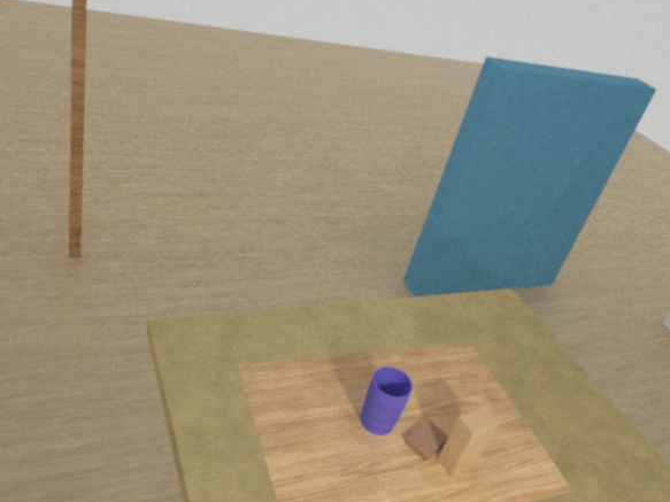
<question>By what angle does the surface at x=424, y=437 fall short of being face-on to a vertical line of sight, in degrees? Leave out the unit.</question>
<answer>0</answer>
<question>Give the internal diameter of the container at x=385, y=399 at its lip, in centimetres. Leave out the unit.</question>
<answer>6.4</answer>
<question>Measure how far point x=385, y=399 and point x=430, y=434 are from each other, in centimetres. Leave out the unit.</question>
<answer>12.9</answer>
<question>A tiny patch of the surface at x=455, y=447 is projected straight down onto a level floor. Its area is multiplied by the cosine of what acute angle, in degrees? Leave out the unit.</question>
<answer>90</answer>
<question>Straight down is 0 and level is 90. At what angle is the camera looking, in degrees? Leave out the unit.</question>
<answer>56</answer>
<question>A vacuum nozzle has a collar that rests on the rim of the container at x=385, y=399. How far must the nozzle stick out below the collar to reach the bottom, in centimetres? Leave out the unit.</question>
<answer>9.6</answer>
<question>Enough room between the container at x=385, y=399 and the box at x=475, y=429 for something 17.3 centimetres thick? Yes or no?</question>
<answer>No</answer>
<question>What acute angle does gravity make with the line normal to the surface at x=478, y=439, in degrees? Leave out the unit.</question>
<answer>90</answer>
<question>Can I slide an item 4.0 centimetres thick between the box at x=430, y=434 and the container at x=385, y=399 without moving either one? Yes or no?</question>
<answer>No</answer>
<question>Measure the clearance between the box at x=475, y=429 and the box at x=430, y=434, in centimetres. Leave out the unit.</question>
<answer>1.0</answer>
